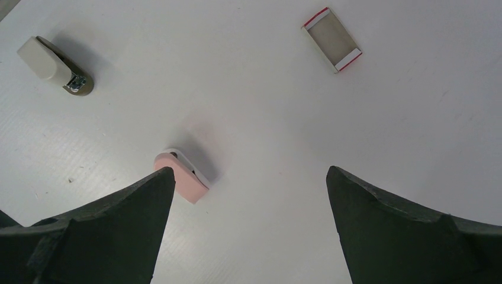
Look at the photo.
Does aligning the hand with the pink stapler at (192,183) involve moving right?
no
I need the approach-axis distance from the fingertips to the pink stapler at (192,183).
4.9 centimeters
